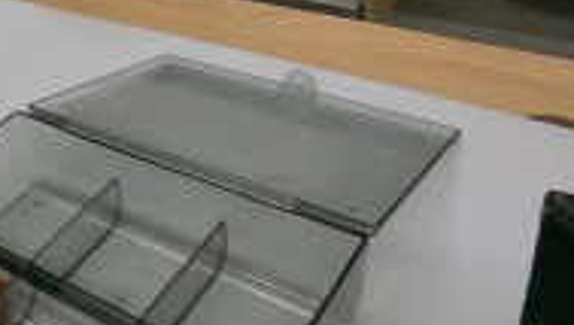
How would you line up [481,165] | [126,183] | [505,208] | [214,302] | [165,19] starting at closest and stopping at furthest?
1. [214,302]
2. [126,183]
3. [505,208]
4. [481,165]
5. [165,19]

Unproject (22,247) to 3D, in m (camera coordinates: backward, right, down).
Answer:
(-0.296, -0.125, 0.040)

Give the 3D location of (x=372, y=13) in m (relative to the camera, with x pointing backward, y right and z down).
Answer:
(-1.574, 0.185, -0.340)

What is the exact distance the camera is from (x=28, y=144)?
31.4 centimetres

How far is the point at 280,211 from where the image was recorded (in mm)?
256

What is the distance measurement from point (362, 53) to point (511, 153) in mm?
144

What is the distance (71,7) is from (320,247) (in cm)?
36.6

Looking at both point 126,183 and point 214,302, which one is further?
point 126,183

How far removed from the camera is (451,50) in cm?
45.7

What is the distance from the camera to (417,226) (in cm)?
30.8

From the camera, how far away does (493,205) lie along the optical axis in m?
0.318

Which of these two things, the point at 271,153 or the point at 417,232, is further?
the point at 271,153

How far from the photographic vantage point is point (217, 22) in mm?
495

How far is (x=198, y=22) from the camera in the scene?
0.496 meters

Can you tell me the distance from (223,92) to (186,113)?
0.086ft

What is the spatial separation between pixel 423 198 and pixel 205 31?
235 mm

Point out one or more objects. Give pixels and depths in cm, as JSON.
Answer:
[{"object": "box", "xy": [314, 265], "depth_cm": 26.6}]

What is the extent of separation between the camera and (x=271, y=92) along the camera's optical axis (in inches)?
14.86
